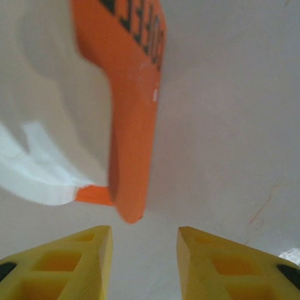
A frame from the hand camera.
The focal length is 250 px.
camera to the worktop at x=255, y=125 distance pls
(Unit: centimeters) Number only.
17.2

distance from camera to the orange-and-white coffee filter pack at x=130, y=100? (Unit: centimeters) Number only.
10.3

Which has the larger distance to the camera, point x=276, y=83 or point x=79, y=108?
point x=276, y=83

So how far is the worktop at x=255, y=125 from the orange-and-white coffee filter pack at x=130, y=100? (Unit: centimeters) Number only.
10.6

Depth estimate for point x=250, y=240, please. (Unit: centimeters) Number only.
17.6

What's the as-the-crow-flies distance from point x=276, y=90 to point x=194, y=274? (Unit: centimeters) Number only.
14.7

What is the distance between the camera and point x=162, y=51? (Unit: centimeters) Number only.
16.2

